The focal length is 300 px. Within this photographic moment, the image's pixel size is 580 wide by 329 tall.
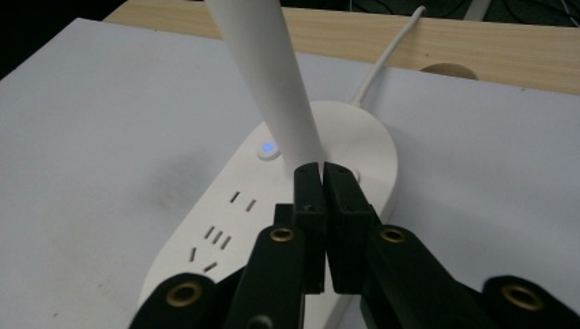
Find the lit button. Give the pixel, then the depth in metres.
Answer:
(267, 150), 0.182 metres

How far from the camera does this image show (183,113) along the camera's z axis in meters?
0.274

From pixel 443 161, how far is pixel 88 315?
0.245 metres

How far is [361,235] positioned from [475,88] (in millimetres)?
184

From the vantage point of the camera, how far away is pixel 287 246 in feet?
0.209

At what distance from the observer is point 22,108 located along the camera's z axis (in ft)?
1.201

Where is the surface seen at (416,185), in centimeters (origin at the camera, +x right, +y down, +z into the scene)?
(7.6, 1.3, 17.8)

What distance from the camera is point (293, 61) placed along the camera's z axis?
0.365 ft

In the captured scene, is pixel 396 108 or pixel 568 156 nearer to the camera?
pixel 568 156

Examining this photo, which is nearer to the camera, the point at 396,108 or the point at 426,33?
the point at 396,108

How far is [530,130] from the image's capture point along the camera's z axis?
0.176m

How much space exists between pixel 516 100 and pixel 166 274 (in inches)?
9.28

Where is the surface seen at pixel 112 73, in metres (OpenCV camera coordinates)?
(-0.210, -0.108, 0.351)

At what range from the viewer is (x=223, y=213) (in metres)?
0.168

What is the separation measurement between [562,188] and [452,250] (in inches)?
2.64

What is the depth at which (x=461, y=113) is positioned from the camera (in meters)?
0.196

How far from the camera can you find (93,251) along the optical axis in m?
0.217

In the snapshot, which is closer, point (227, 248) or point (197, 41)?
point (227, 248)
